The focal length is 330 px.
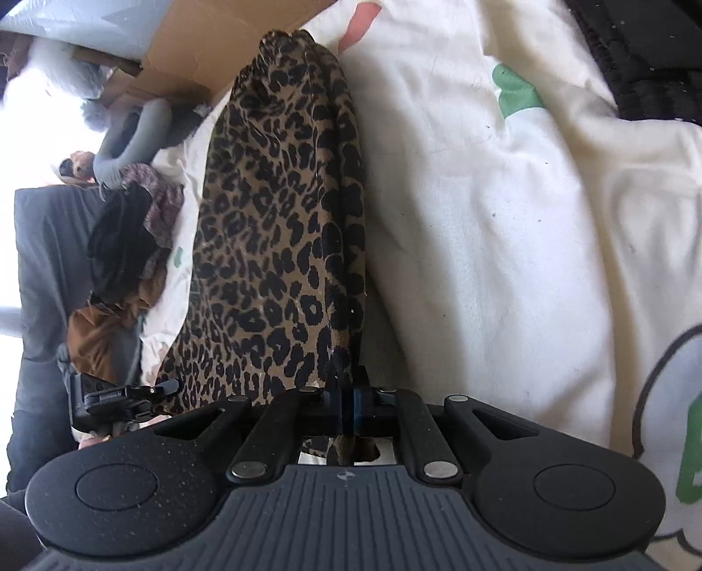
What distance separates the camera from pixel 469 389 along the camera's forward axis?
12.9 centimetres

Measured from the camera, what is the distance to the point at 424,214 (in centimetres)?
16.0

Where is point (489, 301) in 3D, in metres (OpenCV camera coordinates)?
(0.055, 0.000, 0.127)

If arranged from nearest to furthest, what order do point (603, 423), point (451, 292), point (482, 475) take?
point (482, 475), point (603, 423), point (451, 292)

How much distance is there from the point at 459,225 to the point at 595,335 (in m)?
0.080

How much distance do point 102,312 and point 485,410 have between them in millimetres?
764

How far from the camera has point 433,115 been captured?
166mm

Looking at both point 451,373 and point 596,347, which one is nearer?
point 596,347

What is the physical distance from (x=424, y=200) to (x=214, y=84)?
705mm

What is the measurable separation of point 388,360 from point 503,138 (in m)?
0.123

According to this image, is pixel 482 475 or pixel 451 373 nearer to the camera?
pixel 482 475

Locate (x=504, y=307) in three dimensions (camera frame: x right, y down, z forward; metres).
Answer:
(0.059, 0.002, 0.121)

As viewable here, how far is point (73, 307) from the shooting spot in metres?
0.655

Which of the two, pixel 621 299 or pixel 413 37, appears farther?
pixel 413 37

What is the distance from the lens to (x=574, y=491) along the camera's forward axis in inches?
1.72

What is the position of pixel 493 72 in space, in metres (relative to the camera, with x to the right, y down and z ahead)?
(0.068, -0.113, 0.124)

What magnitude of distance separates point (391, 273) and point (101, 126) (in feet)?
3.225

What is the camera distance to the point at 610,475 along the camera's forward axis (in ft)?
0.146

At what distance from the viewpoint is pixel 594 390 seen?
0.276ft

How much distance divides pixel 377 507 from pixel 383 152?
7.45 inches

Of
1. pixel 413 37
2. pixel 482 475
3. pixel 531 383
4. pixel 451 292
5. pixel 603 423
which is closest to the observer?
pixel 482 475

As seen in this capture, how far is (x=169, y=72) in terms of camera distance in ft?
1.699

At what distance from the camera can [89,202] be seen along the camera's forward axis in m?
0.643
